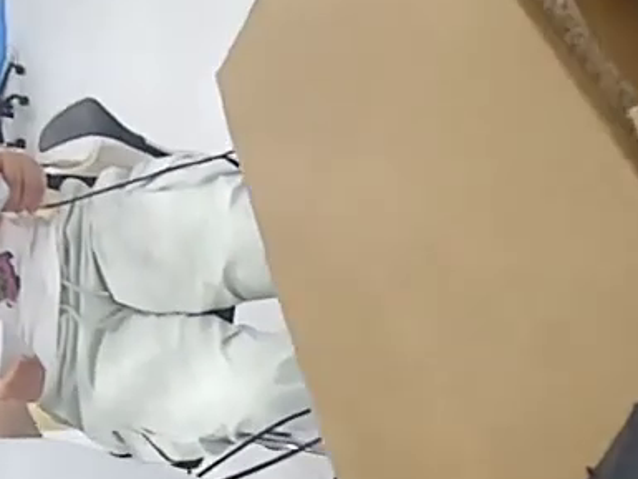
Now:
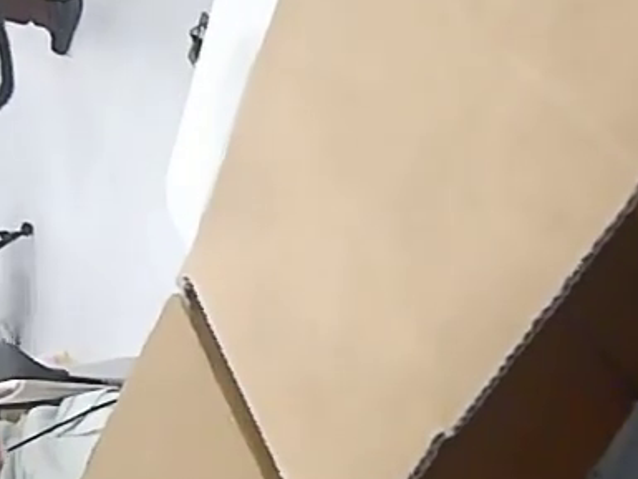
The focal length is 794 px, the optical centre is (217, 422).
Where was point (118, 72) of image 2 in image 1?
out of view
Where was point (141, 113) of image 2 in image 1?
out of view
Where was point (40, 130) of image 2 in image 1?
out of view
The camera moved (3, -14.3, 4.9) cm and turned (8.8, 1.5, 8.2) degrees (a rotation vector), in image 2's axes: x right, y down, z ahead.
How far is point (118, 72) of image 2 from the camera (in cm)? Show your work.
Same point in image 1: out of view, so can't triangulate
Estimated depth ≈ 244.2 cm
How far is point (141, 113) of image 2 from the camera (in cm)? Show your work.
Same point in image 1: out of view, so can't triangulate
Estimated depth ≈ 230.1 cm
